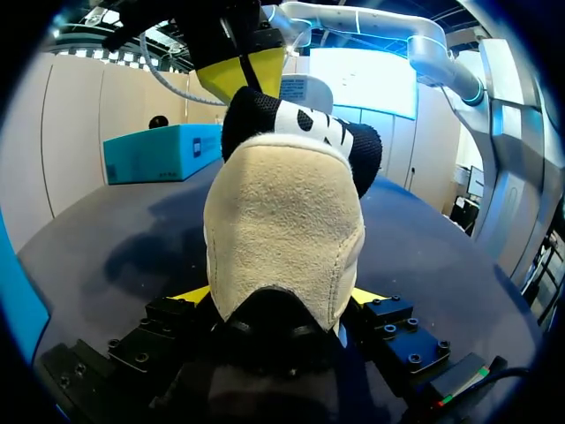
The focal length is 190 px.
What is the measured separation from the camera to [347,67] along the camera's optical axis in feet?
4.06

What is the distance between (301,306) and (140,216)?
297 millimetres

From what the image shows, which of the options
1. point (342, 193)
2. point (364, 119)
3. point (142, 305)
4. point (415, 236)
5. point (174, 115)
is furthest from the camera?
point (174, 115)

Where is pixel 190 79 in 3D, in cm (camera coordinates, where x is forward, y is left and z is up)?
(203.0, 137.9, 208.1)

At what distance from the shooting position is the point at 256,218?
0.06 meters

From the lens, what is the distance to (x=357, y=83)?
1272 millimetres

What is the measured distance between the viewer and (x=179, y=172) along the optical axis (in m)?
0.40

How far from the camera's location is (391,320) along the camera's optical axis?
0.06m

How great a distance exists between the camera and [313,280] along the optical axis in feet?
0.21

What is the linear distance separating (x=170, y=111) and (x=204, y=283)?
2.92 metres

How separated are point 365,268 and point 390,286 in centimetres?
3.5

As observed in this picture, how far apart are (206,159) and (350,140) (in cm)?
58.6

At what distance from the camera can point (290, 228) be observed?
2.50 inches

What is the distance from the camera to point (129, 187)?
0.37 m

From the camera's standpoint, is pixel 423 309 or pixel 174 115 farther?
pixel 174 115

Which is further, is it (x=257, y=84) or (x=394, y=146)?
(x=394, y=146)

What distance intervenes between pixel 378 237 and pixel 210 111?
2751 mm

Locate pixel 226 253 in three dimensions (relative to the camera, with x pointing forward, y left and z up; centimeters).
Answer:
(6.8, 2.1, -1.4)

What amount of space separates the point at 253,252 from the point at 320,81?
5.68 inches

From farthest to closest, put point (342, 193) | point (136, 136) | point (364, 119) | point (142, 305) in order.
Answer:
1. point (364, 119)
2. point (136, 136)
3. point (142, 305)
4. point (342, 193)

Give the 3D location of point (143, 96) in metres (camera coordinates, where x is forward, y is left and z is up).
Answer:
(1.528, 1.764, 1.539)

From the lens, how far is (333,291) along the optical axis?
66 millimetres

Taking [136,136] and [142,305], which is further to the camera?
[136,136]
